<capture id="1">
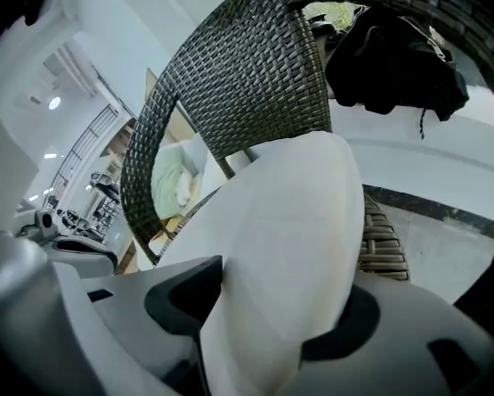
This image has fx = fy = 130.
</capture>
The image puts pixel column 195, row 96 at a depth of 22.0 cm.
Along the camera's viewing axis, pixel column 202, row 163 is 73.6 cm out.
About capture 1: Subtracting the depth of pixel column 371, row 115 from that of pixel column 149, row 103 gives 4.0 cm.
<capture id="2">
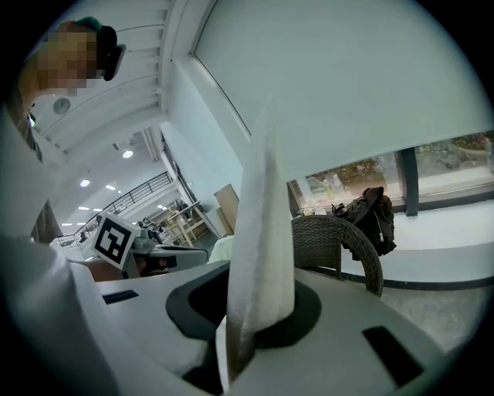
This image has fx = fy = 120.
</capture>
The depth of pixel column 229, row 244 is 107.8 cm.
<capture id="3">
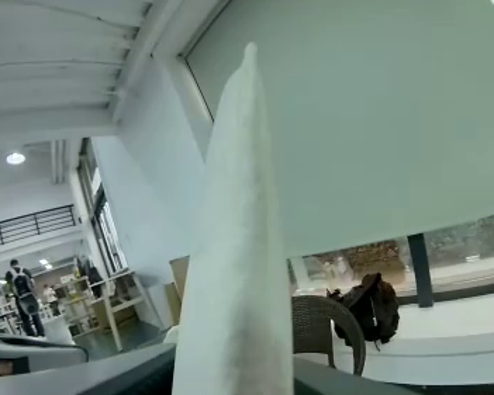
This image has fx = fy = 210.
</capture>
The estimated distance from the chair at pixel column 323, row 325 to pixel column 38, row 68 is 271.2 cm.
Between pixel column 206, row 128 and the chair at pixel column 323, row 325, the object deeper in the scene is pixel column 206, row 128.
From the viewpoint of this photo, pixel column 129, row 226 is 246.6 cm away.
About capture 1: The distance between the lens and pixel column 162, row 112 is 24.7 cm.
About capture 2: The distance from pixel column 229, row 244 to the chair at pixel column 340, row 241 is 92.3 cm.
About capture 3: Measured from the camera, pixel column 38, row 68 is 120.3 cm away.
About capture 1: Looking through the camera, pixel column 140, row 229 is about 27.2 cm away.
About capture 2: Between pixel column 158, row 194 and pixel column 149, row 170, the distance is 136.5 cm.
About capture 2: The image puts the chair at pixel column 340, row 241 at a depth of 38.3 cm.
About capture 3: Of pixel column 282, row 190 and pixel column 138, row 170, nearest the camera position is pixel column 282, row 190.
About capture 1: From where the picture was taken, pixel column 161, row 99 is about 23.3 cm away.
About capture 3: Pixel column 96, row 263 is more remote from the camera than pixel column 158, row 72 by 286.9 cm.
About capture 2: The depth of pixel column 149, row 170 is 492.4 cm.
